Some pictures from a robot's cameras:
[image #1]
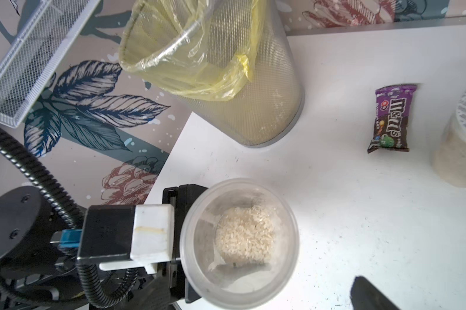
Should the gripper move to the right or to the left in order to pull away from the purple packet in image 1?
Left.

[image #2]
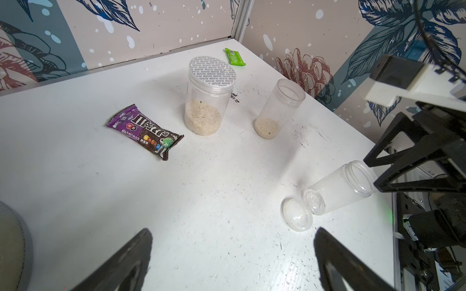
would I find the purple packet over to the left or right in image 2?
Left.

